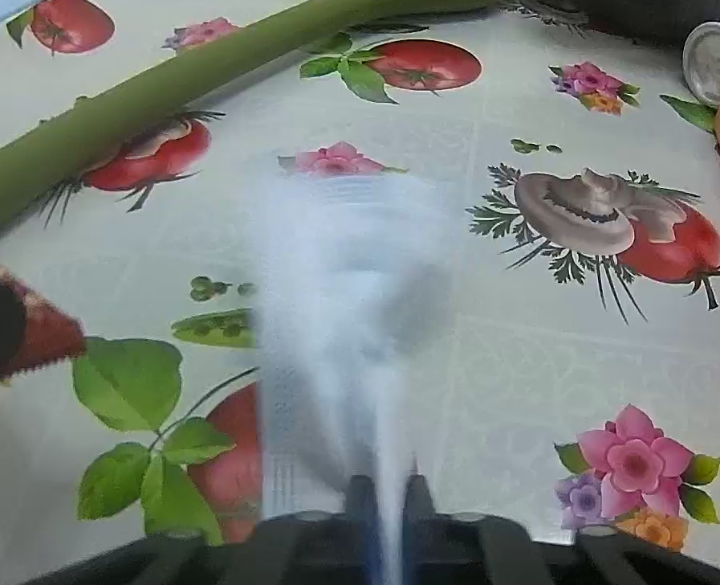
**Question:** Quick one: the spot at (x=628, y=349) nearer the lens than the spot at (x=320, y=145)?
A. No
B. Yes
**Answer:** B

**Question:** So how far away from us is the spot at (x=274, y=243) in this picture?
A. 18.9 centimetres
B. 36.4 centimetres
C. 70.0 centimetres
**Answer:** A

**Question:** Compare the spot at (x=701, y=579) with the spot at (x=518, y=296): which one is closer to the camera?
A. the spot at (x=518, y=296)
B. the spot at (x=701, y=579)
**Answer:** B

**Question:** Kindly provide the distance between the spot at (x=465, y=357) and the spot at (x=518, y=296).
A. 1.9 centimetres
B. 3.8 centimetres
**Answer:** B

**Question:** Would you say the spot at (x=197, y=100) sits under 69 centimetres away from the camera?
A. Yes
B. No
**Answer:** A

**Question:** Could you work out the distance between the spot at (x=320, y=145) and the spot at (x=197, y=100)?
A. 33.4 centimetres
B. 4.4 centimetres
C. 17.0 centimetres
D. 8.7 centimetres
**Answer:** D

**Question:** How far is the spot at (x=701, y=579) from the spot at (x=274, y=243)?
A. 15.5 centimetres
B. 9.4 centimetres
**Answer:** A

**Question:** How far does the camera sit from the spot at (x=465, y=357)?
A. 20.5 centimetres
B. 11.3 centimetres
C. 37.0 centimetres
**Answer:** A

